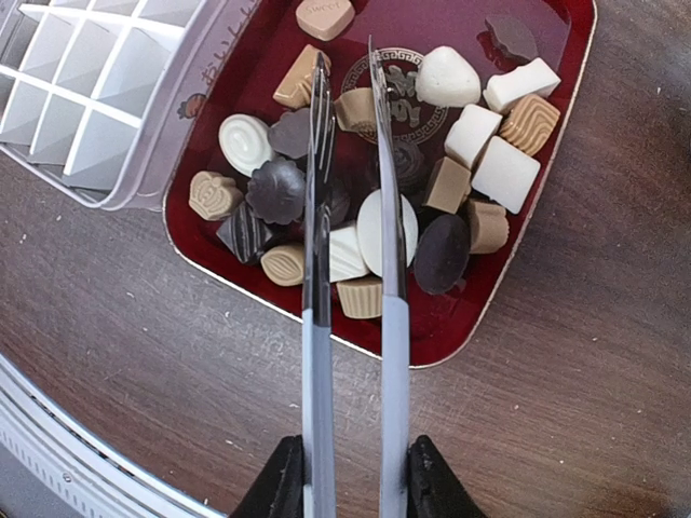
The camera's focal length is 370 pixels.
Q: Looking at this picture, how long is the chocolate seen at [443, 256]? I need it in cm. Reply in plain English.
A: I'd put the chocolate seen at [443, 256] at 3.6 centimeters.
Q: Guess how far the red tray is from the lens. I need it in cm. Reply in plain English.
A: 18.0 centimeters or so.
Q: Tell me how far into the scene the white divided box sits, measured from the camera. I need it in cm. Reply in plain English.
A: I'd estimate 15.2 centimeters.
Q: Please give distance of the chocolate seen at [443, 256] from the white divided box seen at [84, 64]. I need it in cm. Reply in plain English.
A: roughly 22.4 centimeters
